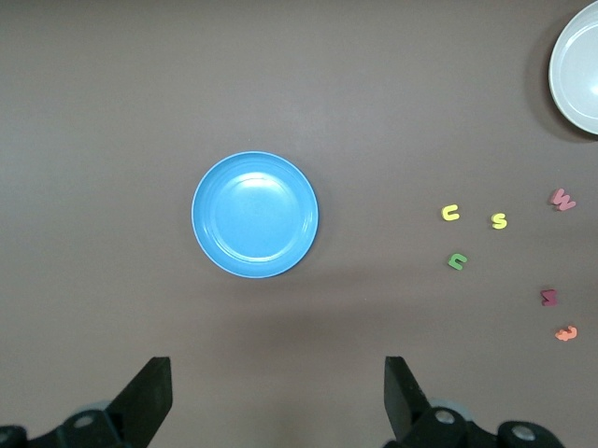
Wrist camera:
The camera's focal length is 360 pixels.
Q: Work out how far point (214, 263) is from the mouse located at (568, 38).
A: There isn't a mouse in this view.
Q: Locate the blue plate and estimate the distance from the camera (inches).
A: (254, 214), 22.8 in
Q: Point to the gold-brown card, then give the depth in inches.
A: I don't see a gold-brown card.
